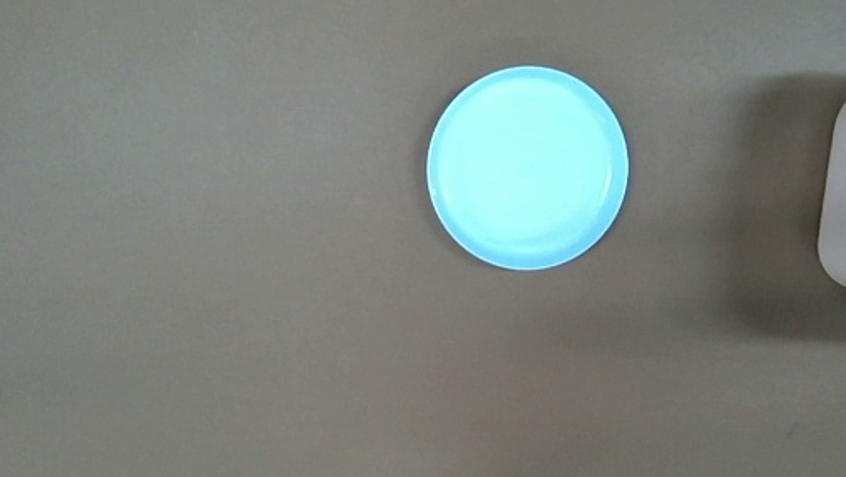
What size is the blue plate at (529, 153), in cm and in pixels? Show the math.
Actual size ≈ 18.5 cm
Edge pixels: (456, 239), (599, 96)
Apparent size = √((599 − 456)² + (239 − 96)²) = 202 px
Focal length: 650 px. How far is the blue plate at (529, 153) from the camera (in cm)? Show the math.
Depth = focal length × actual size / apparent size = 650 × 18.5 / 202 = 59.5 cm
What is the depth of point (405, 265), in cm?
62.7
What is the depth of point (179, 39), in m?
0.586
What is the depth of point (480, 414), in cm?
65.4
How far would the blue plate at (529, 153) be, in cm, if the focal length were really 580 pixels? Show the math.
Depth = focal length × actual size / apparent size = 580 × 18.5 / 202 = 53.1 cm
